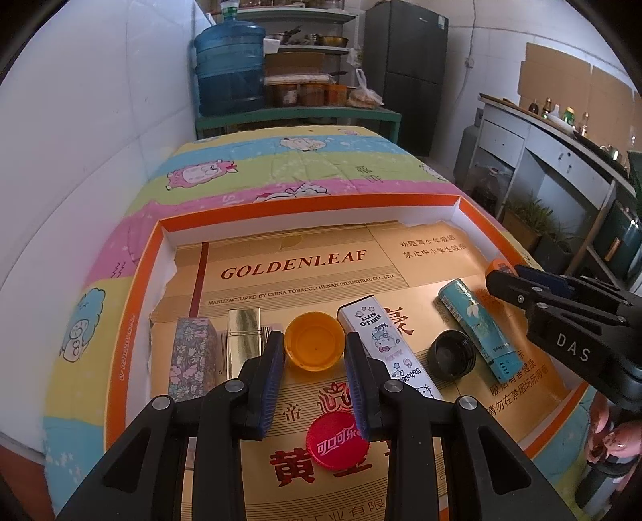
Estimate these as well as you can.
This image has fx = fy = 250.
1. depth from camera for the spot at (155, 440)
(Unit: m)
0.044m
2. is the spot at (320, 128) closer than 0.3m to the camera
No
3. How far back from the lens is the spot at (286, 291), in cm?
16.6cm
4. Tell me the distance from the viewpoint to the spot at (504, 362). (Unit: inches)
4.6in
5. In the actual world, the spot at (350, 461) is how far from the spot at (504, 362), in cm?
11.2cm
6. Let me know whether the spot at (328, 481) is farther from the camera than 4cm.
Yes
